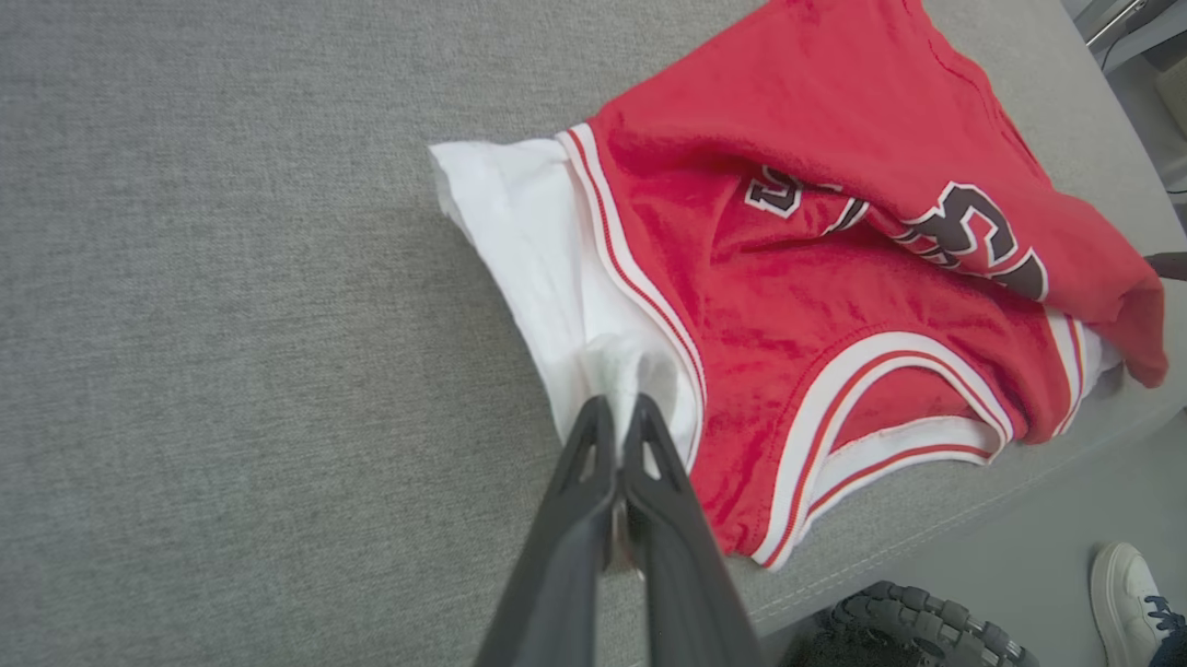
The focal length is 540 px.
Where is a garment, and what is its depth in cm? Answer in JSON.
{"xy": [730, 242], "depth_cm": 21.0}
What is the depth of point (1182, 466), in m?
0.959
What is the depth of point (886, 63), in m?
0.290
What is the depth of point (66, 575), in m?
0.127
